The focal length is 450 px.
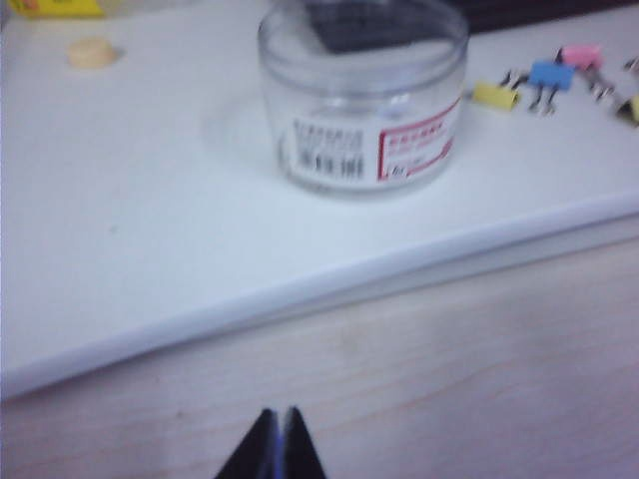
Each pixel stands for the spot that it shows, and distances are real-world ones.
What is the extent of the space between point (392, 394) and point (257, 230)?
100 millimetres

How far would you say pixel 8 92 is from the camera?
322 millimetres

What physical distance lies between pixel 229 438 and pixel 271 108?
0.501 feet

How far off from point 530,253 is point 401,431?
0.11 metres

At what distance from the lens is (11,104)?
310mm

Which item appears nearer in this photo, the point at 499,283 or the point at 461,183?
the point at 461,183

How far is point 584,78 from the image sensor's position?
29.7 cm

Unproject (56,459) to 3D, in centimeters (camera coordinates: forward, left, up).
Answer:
(19.8, 11.8, -9.5)

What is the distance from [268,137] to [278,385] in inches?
5.56

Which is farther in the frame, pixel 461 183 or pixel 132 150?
pixel 132 150

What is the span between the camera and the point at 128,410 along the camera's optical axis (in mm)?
212

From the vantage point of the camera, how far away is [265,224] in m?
0.22

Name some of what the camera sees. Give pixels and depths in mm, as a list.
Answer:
- small beige disc [93,52]: 336 mm

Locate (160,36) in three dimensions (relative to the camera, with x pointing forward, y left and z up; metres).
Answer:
(0.380, 0.140, 0.171)

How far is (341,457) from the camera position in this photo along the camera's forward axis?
0.632 feet

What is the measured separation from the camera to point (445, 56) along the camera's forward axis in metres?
0.19

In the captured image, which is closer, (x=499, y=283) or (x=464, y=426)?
(x=464, y=426)

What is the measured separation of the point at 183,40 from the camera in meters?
0.37
